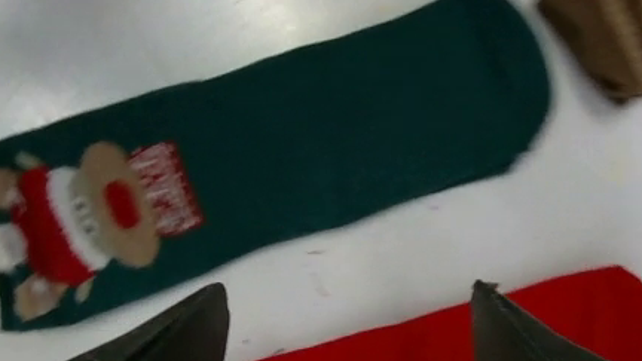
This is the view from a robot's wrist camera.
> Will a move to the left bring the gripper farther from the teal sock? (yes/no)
No
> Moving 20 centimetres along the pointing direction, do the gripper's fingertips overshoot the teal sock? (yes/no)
Yes
